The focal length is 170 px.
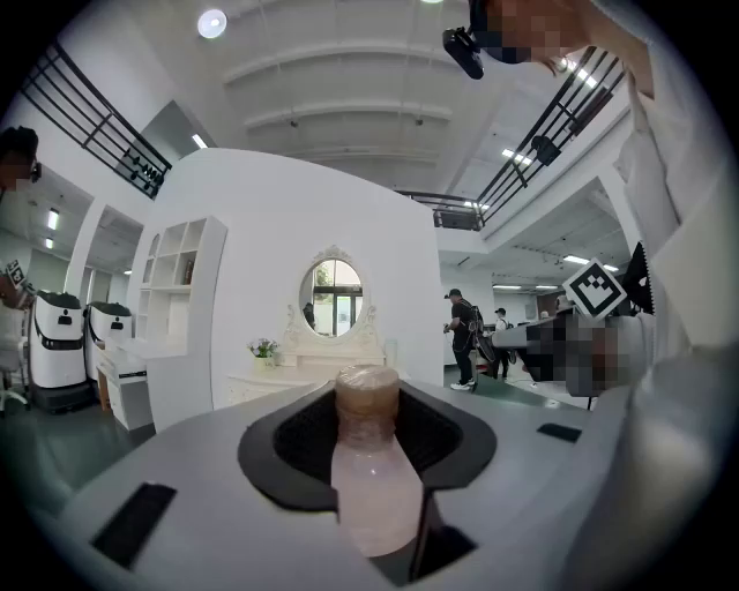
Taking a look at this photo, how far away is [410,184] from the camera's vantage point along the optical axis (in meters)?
5.04

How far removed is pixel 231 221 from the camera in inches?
53.01

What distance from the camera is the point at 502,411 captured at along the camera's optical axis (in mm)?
56

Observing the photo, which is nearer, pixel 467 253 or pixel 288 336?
pixel 288 336

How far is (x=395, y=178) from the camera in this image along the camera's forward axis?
4949 mm

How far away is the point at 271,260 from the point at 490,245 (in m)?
3.51

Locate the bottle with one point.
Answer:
[373,485]

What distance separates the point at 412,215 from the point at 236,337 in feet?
5.74

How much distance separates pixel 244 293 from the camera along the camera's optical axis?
48.13 inches

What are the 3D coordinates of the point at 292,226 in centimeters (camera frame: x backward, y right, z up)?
(-131.7, -62.3, 56.4)

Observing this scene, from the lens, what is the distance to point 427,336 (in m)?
1.19

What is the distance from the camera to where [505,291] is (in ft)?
14.13

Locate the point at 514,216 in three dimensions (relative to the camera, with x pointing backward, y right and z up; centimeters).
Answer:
(-212.2, 228.6, 123.7)

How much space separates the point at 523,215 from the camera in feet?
6.38

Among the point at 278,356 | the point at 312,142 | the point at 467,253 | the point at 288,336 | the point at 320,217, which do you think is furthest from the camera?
the point at 312,142

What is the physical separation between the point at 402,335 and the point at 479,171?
17.790 ft

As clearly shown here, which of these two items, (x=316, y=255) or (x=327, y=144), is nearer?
(x=316, y=255)

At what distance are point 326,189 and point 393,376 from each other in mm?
1676
